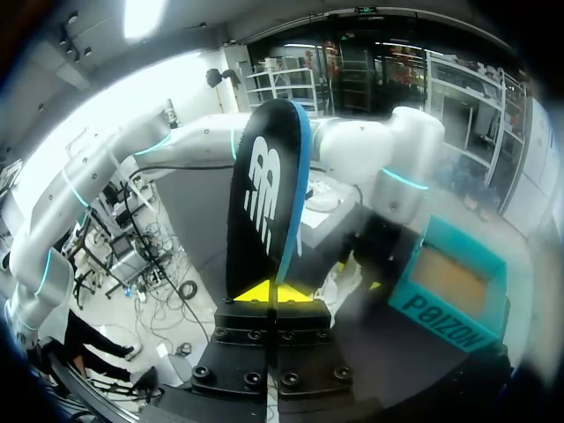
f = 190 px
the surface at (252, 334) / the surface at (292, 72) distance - 4.911 m
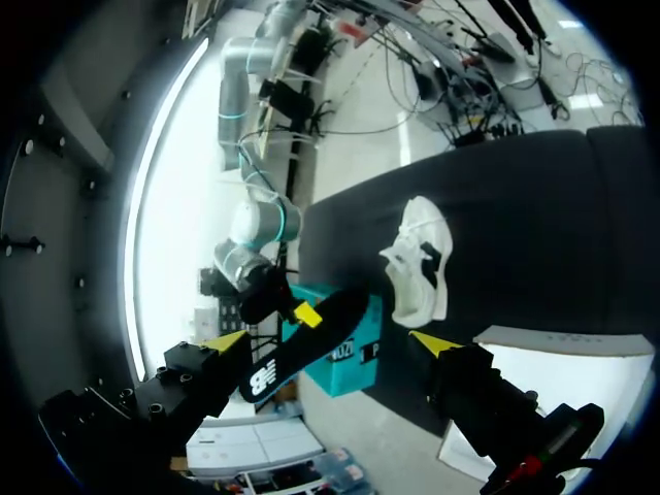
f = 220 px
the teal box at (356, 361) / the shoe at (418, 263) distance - 0.326 m
